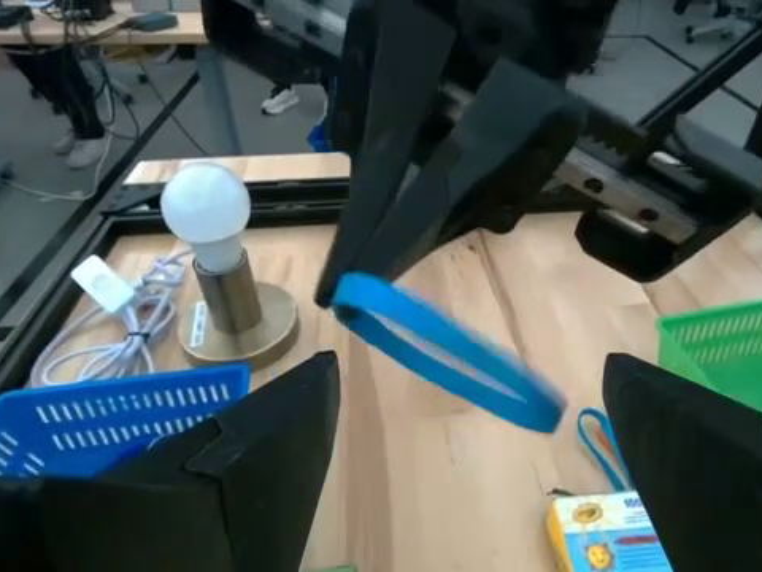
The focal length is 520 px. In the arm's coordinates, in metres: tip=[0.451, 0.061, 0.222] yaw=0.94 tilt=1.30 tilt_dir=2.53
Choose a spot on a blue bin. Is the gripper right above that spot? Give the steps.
Blue bin: at (56, 431)
Spot straight below the gripper: (477, 380)
Gap right in the picture: about -0.265 m
Gap up in the picture: about 0.138 m, after correcting for the viewing angle (in raw pixels, the point is below the landing spot)
Picture right, in the arm's axes = (cos(yaw), sin(yaw)) = (cos(0.94), sin(0.94)) = (0.590, 0.808)
Picture up, in the arm's axes = (-sin(yaw), cos(yaw)) = (-0.808, 0.590)
Move = gap right * picture right + gap up * picture up = -0.265 * (0.590, 0.808) + 0.138 * (-0.808, 0.590) = (-0.268, -0.133) m
Target = tip + move = (0.451, 0.061) + (-0.268, -0.133) = (0.183, -0.072) m
Distance to move = sqrt((-0.268)^2 + (-0.133)^2) = 0.299 m
Lined up (within 0.02 m)? 0.299 >= 0.02, so no
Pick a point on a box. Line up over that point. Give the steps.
Box: at (604, 537)
Spot straight below the gripper: (477, 380)
Gap right in the picture: about 0.074 m
Gap up in the picture: about 0.070 m, after correcting for the viewing angle (in raw pixels, the point is below the landing spot)
Picture right, in the arm's axes = (cos(yaw), sin(yaw)) = (cos(0.94), sin(0.94)) = (0.590, 0.808)
Picture up, in the arm's axes = (-sin(yaw), cos(yaw)) = (-0.808, 0.590)
Move = gap right * picture right + gap up * picture up = 0.074 * (0.590, 0.808) + 0.070 * (-0.808, 0.590) = (-0.013, 0.101) m
Target = tip + move = (0.451, 0.061) + (-0.013, 0.101) = (0.438, 0.162) m
Distance to move = sqrt((-0.013)^2 + 0.101^2) = 0.102 m
Lined up already (within 0.02 m)? 0.102 >= 0.02, so no
